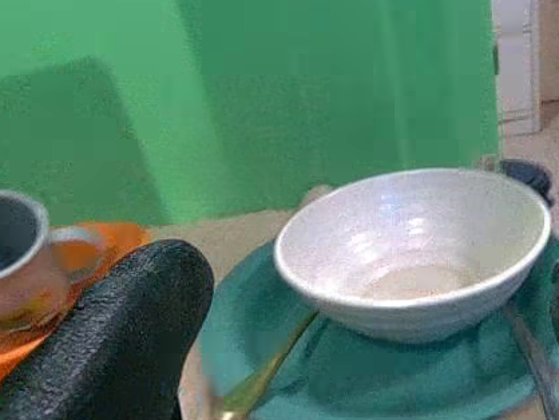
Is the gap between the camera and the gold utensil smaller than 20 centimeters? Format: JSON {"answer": false}
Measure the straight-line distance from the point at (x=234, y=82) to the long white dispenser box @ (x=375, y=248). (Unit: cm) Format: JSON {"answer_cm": null}
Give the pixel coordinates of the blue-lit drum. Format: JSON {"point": null}
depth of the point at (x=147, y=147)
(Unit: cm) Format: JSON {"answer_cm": 50.5}
